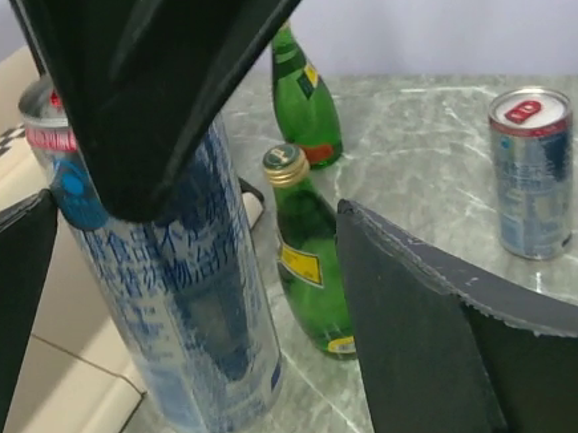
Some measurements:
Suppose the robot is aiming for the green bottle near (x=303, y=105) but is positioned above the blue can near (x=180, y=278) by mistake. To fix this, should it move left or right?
right
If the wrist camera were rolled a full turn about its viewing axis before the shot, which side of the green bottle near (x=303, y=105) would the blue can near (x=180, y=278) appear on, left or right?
left
